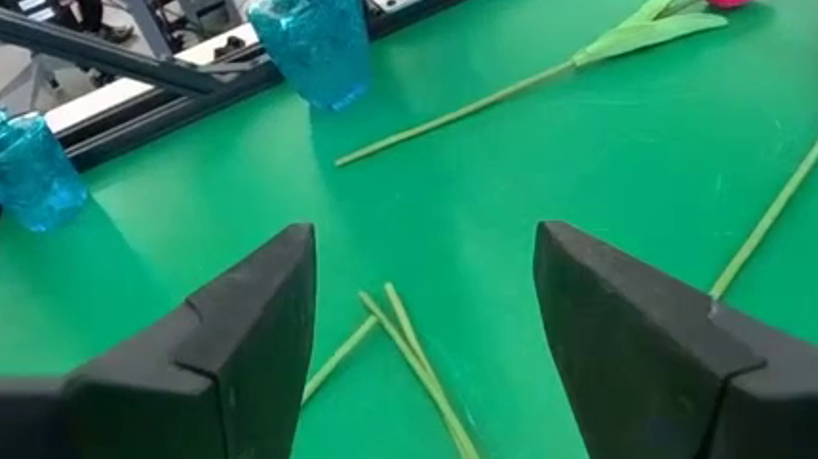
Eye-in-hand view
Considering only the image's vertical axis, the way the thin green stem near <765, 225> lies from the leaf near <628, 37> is down.
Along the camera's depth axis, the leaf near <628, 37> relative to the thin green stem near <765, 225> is farther.
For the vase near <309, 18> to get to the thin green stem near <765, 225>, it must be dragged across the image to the right.
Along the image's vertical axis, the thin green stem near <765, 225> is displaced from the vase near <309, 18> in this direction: down.
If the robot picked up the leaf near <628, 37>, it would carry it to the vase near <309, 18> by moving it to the left in the frame.
